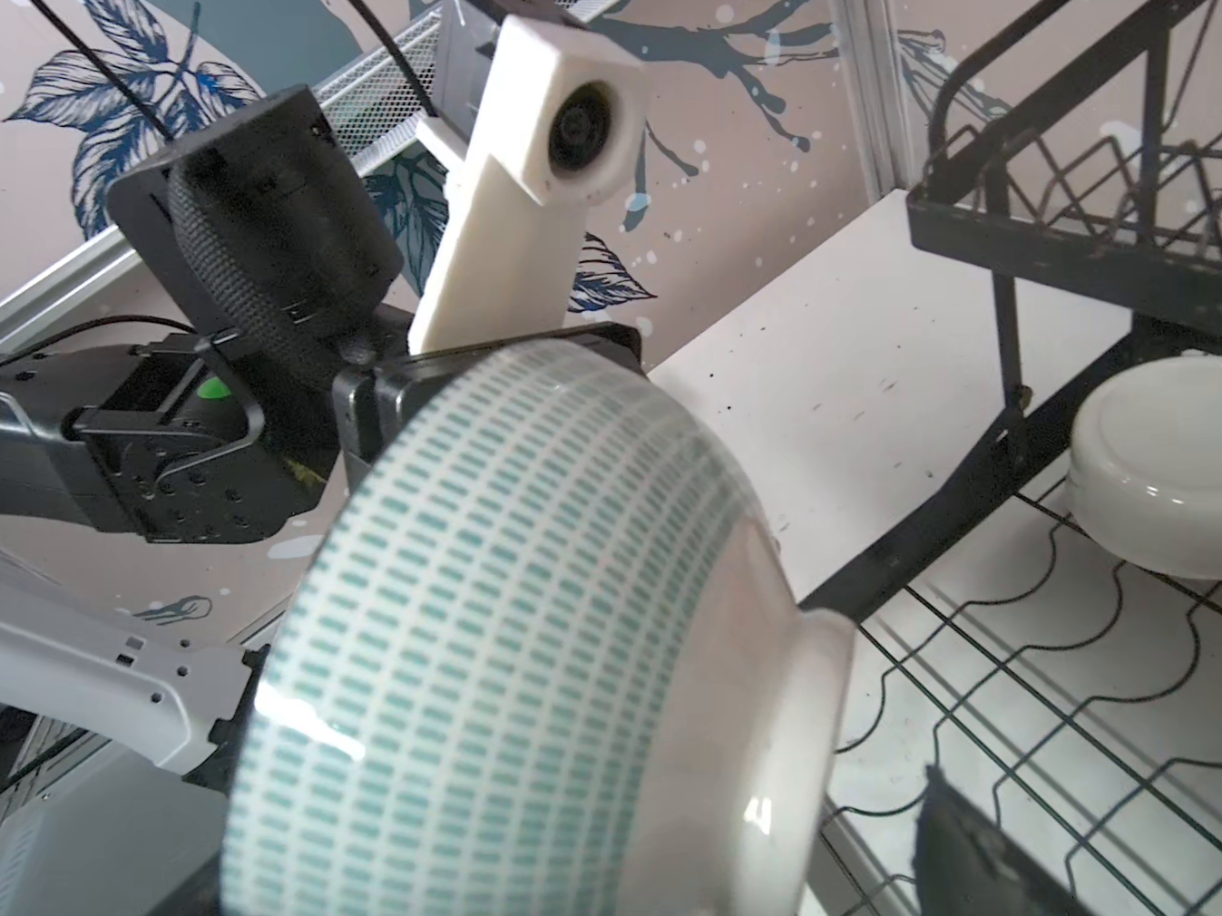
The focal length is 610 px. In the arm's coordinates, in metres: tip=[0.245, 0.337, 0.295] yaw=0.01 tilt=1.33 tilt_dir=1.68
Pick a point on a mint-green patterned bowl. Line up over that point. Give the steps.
Mint-green patterned bowl: at (436, 883)
Going straight down, the gripper lands at: (616, 813)
Offset right in the image ≈ -0.007 m
Offset up in the image ≈ -0.016 m
Image right, in the arm's axes = (cos(yaw), sin(yaw)) = (cos(0.01), sin(0.01)) = (1.000, 0.010)
Image up, in the arm's axes = (-sin(yaw), cos(yaw)) = (-0.010, 1.000)
Move = offset right × image right + offset up × image up = -0.007 × (1.000, 0.010) + (-0.016) × (-0.010, 1.000) = (-0.007, -0.016) m
Goal = tip + move = (0.245, 0.337) + (-0.007, -0.016) = (0.238, 0.321) m
Distance to move = √((-0.007)² + (-0.016)²) = 0.017 m
Lined up to begin with (within 0.02 m)? 0.017 < 0.02, so yes
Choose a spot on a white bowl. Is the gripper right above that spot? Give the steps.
White bowl: at (1210, 444)
Going straight down, the gripper lands at: (616, 813)
Offset right in the image ≈ 0.230 m
Offset up in the image ≈ 0.188 m
Image right, in the arm's axes = (cos(yaw), sin(yaw)) = (cos(0.01), sin(0.01)) = (1.000, 0.010)
Image up, in the arm's axes = (-sin(yaw), cos(yaw)) = (-0.010, 1.000)
Move = offset right × image right + offset up × image up = 0.230 × (1.000, 0.010) + 0.188 × (-0.010, 1.000) = (0.228, 0.190) m
Goal = tip + move = (0.245, 0.337) + (0.228, 0.190) = (0.473, 0.527) m
Distance to move = √(0.228² + 0.190²) = 0.297 m
Lined up (within 0.02 m)? 0.297 ≥ 0.02, so no
